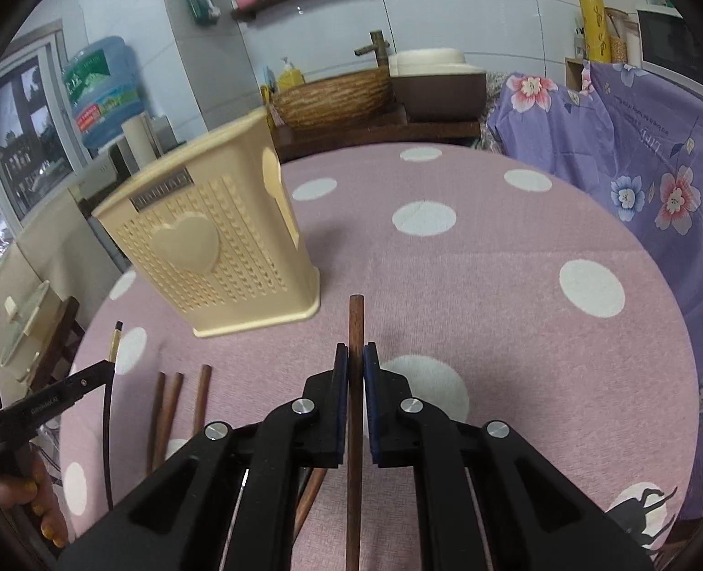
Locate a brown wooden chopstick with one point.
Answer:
(355, 324)

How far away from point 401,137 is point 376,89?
0.568 ft

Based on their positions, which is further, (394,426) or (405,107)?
(405,107)

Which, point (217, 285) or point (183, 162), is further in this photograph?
point (217, 285)

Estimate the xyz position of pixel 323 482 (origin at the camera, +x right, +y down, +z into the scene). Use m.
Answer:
(-0.017, 0.116, 0.135)

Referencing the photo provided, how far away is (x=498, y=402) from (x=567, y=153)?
0.62m

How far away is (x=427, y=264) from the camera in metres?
0.24

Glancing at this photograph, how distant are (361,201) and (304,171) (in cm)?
18.9

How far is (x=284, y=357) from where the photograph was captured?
20.7 cm

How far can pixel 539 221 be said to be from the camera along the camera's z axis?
0.812 ft

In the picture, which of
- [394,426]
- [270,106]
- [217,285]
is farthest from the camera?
[270,106]

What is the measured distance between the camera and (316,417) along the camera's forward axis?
0.248 feet

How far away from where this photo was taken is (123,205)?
13.6cm

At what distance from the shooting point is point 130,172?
59.8 centimetres

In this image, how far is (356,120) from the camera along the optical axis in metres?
0.66

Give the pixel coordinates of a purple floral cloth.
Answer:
[628, 160]

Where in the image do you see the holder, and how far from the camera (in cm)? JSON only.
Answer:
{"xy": [218, 255], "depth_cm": 17.7}

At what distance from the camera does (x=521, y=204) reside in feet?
0.90

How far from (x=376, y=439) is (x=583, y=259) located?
25.6 cm

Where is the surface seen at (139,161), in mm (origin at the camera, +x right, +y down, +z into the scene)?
(-627, -361, 589)
